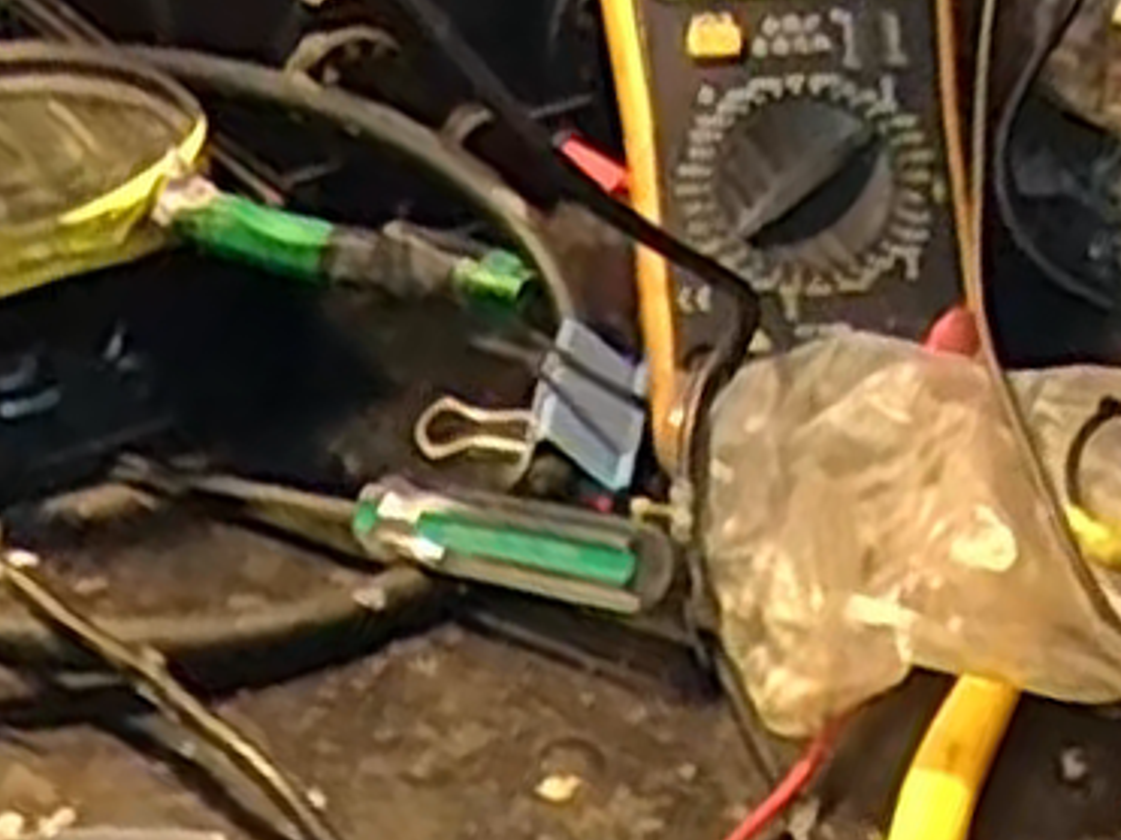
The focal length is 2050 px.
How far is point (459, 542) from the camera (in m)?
0.44
